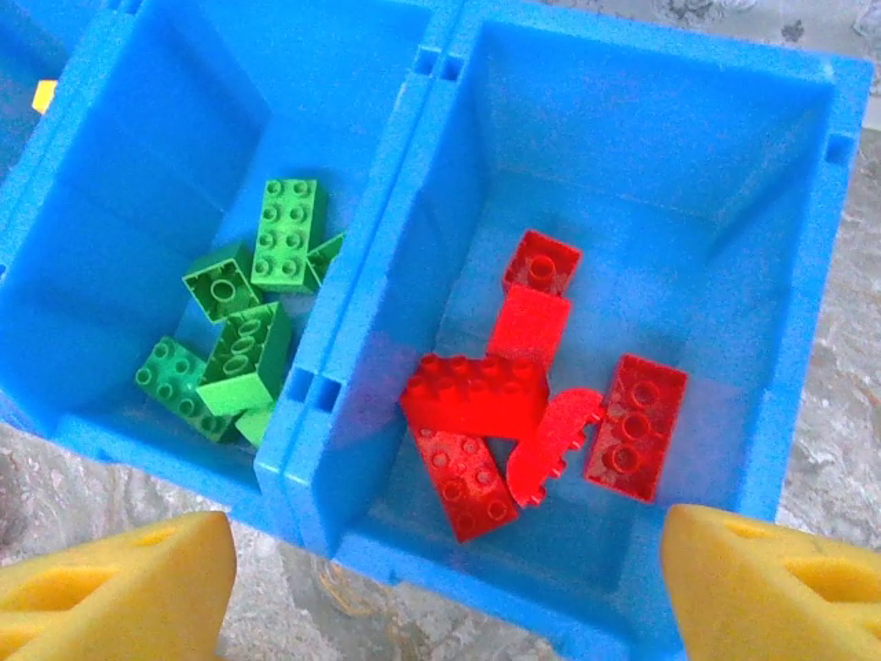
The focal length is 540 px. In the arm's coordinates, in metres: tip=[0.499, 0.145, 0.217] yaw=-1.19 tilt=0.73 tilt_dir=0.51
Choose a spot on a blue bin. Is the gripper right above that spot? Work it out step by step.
Blue bin: pixel (683, 157)
Going straight down, the gripper lands at: (490, 502)
Gap right in the image ≈ 0.097 m
Gap up in the image ≈ 0.150 m
Image right, in the arm's axes = (cos(yaw), sin(yaw)) = (cos(-1.19), sin(-1.19)) = (0.372, -0.928)
Image up, in the arm's axes = (-sin(yaw), cos(yaw)) = (0.928, 0.372)
Move = gap right × image right + gap up × image up = 0.097 × (0.372, -0.928) + 0.150 × (0.928, 0.372) = (0.175, -0.034) m
Goal = tip + move = (0.499, 0.145) + (0.175, -0.034) = (0.674, 0.111) m
Distance to move = √(0.175² + (-0.034)²) = 0.178 m
Lined up (within 0.02 m)? 0.178 ≥ 0.02, so no
